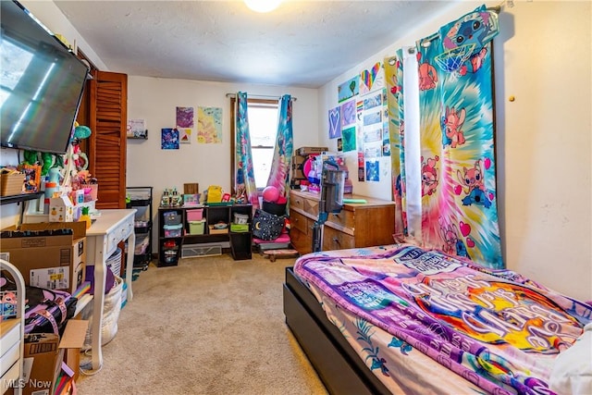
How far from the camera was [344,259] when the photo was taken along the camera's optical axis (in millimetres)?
1967

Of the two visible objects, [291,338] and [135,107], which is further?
[135,107]

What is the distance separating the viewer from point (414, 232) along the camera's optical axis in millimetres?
2400

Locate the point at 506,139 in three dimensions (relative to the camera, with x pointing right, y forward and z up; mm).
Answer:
(1283, 1824, 355)

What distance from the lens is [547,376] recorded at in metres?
0.87

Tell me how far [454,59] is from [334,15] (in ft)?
3.09

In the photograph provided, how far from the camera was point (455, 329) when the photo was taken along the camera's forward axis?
1133 mm

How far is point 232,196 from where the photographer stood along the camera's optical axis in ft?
13.4

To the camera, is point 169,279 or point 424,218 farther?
point 169,279

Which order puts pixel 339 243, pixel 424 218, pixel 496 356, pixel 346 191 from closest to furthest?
1. pixel 496 356
2. pixel 424 218
3. pixel 339 243
4. pixel 346 191

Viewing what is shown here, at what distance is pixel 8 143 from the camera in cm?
146

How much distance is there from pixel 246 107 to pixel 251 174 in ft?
2.88

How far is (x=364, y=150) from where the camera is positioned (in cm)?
325

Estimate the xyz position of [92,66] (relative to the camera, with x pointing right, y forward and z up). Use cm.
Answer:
(-198, 292, 128)

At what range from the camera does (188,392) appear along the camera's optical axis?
1.52 m

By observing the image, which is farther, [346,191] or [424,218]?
[346,191]

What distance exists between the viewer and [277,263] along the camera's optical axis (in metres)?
3.63

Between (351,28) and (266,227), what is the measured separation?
2433 mm

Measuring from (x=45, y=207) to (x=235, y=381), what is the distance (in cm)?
152

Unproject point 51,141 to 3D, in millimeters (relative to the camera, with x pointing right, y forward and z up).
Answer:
(-1502, 1838, 341)

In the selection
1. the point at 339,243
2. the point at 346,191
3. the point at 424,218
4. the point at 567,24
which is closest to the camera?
the point at 567,24

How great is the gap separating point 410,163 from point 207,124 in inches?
106

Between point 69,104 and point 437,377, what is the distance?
2.46 meters
